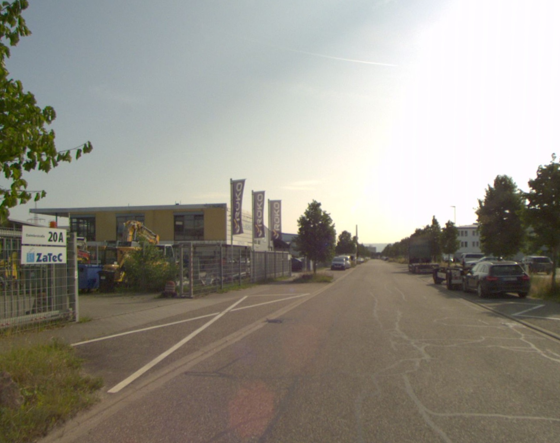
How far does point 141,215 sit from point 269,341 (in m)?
44.0

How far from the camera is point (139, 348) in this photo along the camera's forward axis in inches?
295

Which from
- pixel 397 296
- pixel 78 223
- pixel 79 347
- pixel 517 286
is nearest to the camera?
pixel 79 347

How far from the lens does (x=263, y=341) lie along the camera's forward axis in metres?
8.29

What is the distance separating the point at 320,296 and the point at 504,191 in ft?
39.5

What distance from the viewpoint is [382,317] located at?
1114cm

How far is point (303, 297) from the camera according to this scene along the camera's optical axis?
17343 mm

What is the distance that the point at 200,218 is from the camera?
156 ft

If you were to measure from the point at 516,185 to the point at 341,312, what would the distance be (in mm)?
15191

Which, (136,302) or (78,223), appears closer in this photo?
(136,302)

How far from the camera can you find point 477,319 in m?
10.7

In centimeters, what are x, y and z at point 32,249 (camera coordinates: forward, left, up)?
(851, 498, -61)

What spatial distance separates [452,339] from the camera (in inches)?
313

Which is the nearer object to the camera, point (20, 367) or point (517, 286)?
point (20, 367)

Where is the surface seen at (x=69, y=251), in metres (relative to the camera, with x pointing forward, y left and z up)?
(9.63, 4.83, -0.76)

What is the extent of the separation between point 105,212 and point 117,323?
143 feet

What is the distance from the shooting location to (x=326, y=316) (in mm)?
11822

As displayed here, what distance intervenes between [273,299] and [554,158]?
41.7 ft

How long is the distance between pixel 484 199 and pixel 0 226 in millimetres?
23446

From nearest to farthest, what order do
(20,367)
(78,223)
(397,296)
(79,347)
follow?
(20,367), (79,347), (397,296), (78,223)

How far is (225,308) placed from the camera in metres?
13.3

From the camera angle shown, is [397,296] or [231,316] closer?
[231,316]

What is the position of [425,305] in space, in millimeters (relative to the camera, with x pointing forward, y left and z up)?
(14373, -5612, -3196)
